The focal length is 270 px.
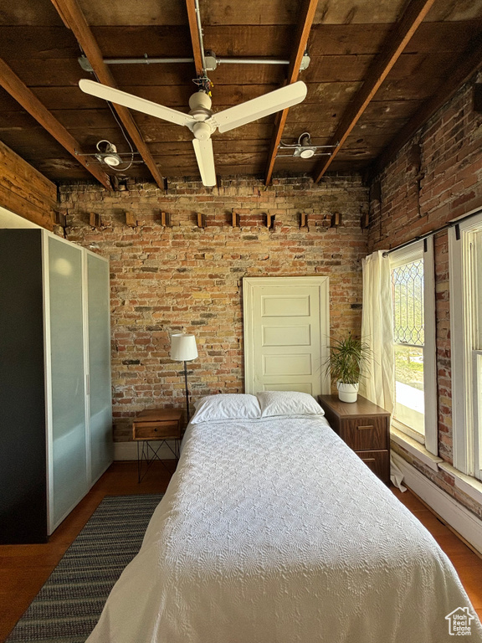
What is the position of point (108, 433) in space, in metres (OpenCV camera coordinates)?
(-1.50, 1.26, 3.03)

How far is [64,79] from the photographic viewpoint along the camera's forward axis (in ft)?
6.11

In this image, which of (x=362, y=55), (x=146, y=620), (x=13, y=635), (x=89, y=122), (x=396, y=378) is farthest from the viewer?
(x=396, y=378)

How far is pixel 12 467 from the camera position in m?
2.06

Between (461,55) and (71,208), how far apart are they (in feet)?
12.4

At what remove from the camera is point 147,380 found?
10.4 feet

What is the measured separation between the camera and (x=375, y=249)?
10.1 feet

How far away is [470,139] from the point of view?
72.8 inches

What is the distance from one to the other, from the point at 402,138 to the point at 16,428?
4.13 m

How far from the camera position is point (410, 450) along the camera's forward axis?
8.07 feet

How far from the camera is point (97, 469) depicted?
276cm

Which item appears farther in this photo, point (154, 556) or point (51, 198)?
point (51, 198)

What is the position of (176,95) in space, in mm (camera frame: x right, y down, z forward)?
(-475, -1678, 1988)

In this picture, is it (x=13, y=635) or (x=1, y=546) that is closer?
(x=13, y=635)

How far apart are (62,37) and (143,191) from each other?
1.59 m

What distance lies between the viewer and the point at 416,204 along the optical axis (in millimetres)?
2443

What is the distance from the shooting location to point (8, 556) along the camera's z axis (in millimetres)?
1941

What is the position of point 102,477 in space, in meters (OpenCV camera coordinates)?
(-1.48, 1.66, 2.86)

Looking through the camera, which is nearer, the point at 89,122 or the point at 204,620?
the point at 204,620

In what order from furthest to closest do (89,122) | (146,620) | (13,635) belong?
(89,122)
(13,635)
(146,620)

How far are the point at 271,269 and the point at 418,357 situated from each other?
1.76 metres

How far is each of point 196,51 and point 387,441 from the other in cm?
331

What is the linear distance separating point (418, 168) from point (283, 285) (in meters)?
1.64
